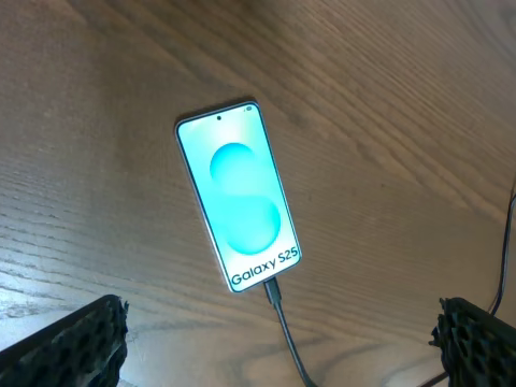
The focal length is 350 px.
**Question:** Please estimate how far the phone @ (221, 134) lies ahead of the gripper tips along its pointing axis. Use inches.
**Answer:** 7.4

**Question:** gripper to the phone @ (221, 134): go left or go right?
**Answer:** left

